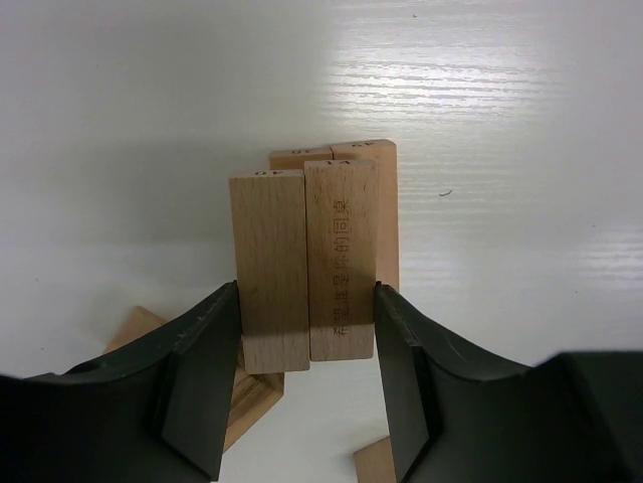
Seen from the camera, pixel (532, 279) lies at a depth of 19cm.
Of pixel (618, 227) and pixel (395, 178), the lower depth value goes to pixel (395, 178).
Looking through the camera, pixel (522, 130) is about 17cm away.
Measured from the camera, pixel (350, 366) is 21cm away.
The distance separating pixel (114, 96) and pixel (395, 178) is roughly 11cm.
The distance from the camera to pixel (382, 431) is 23cm.
